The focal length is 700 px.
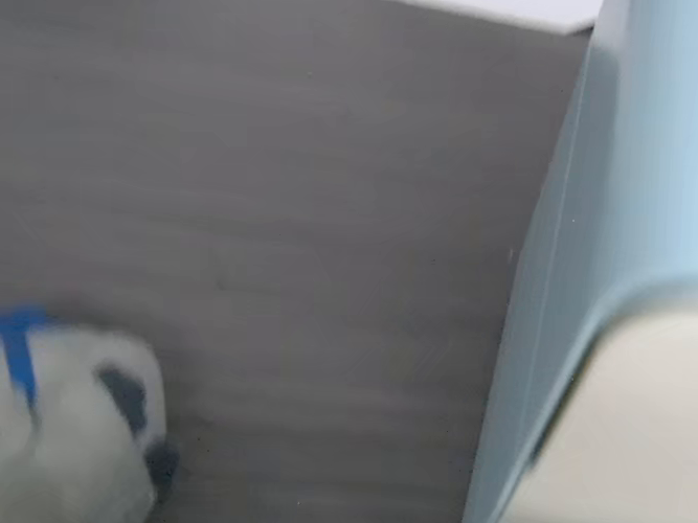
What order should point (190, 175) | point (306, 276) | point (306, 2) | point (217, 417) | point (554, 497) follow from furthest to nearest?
1. point (306, 2)
2. point (190, 175)
3. point (306, 276)
4. point (217, 417)
5. point (554, 497)

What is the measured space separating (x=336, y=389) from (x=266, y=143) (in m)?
0.124

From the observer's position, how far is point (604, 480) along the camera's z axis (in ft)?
0.346

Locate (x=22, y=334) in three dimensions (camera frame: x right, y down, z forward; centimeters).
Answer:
(-7.8, 1.8, 18.8)

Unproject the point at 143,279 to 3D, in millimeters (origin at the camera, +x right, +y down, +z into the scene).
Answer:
(-72, 8, 274)

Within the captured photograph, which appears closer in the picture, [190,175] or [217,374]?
[217,374]

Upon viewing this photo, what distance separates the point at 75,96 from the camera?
340 mm

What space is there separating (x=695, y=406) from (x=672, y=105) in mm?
40

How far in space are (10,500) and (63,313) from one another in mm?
99

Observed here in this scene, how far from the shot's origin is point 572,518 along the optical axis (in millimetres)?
117

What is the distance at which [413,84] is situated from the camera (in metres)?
0.364

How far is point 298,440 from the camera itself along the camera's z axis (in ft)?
0.769

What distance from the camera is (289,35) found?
0.382 m

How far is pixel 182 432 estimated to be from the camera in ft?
0.771

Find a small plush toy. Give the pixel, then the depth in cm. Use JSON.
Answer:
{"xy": [20, 474], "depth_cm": 17.2}

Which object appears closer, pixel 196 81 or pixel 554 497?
pixel 554 497

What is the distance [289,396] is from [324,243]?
68 mm

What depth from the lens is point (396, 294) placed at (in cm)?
27.5
